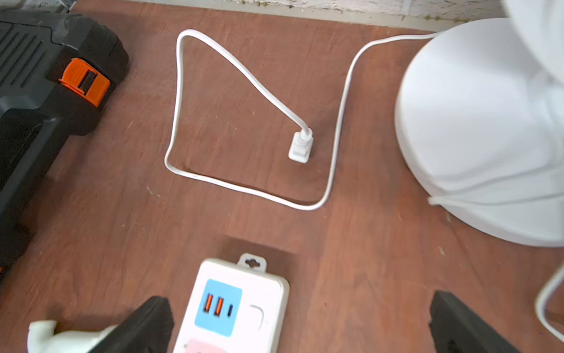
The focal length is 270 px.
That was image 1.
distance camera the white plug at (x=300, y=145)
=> about 10.4 inches
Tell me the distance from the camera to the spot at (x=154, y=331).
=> about 3.7 inches
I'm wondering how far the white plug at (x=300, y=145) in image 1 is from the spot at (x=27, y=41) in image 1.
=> about 13.8 inches
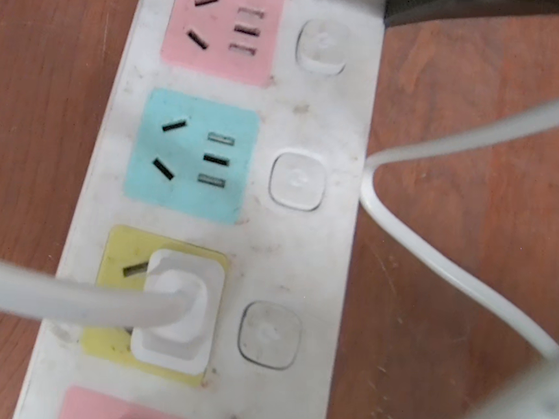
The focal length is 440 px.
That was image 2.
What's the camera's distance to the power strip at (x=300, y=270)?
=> about 4.8 inches
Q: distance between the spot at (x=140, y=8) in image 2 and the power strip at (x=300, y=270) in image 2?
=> about 3.4 inches
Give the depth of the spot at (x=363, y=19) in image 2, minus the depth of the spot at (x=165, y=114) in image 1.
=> -8.3 inches
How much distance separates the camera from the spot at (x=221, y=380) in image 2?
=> about 4.3 inches
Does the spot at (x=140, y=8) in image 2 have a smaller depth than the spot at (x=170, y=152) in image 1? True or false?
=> true
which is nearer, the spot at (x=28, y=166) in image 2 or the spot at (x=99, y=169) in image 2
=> the spot at (x=99, y=169) in image 2
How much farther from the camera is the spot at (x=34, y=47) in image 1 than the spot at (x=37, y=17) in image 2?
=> 7.2 inches
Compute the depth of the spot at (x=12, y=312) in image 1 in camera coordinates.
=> about 12.8 inches
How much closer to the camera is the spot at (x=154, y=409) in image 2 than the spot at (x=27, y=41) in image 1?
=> 9.6 inches
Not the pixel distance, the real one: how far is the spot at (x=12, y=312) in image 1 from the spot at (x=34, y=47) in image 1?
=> about 10.8 inches
